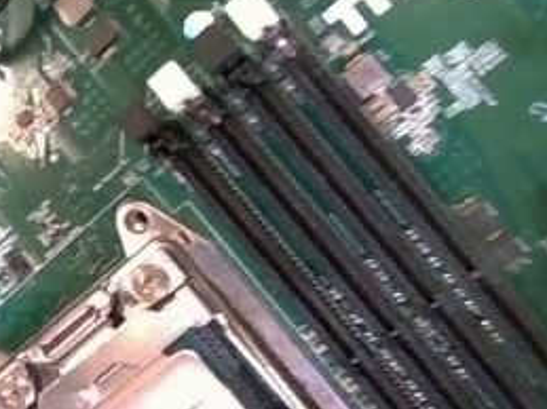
The spot at <9, 81> sits 188 millimetres from the camera.
The distance from the camera to the spot at <197, 53> is 165 millimetres.
From the look of it, the spot at <322, 365> is 189 millimetres from the camera.
